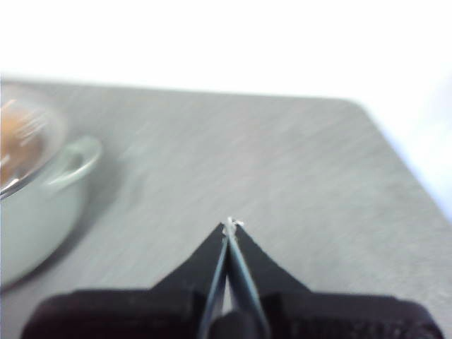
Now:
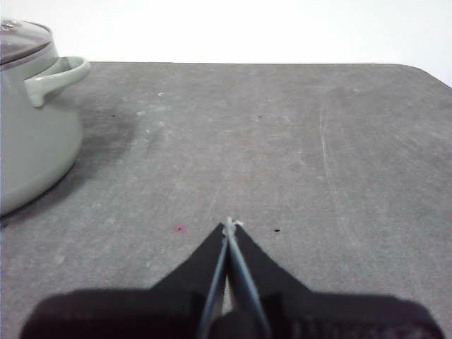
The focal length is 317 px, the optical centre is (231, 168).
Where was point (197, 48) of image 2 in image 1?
[174, 73]
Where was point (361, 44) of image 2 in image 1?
[319, 80]
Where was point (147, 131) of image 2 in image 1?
[134, 173]
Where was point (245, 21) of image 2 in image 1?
[219, 55]
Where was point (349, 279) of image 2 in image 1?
hidden
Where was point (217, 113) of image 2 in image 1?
[193, 153]
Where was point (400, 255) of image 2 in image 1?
hidden
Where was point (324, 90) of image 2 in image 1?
[284, 127]
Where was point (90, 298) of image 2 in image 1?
on the gripper
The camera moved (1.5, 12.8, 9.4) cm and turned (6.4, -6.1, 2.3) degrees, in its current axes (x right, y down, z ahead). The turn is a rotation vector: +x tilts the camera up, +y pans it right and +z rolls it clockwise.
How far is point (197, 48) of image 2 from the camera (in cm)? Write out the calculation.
Match in image 1: (174, 73)
Lens distortion: small
Without the rotation = (174, 73) rotated by (-6.4, 6.1, -2.3) degrees = (206, 113)
Disparity in y = 113 - 48 = 65 px
Pixels from centre = 113 - 168 = -55 px
Depth = (focal length · move down - pixels from centre · move ahead) / disparity = (317 · 12.8 - (-55) · 9.4) / 65 = (4057.6 - (-517)) / 65 = 4574.6 / 65 = 70.4 cm
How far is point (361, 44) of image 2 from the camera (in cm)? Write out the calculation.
Match in image 1: (319, 80)
Lens distortion: small
Without the rotation = (319, 80) rotated by (-6.4, 6.1, -2.3) degrees = (351, 111)
Disparity in y = 111 - 44 = 67 px
Pixels from centre = 111 - 168 = -57 px
Depth = (focal length · move down - pixels from centre · move ahead) / disparity = (317 · 12.8 - (-57) · 9.4) / 67 = (4057.6 - (-535.8)) / 67 = 4593.4 / 67 = 68.6 cm
